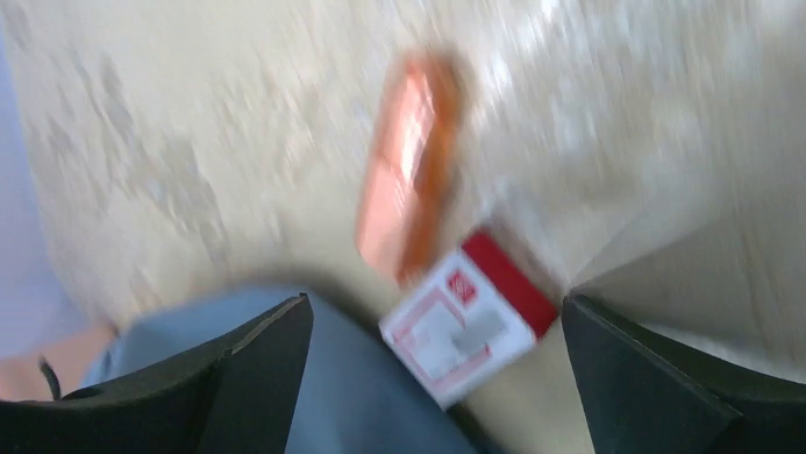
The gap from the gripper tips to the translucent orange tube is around five centimetres.
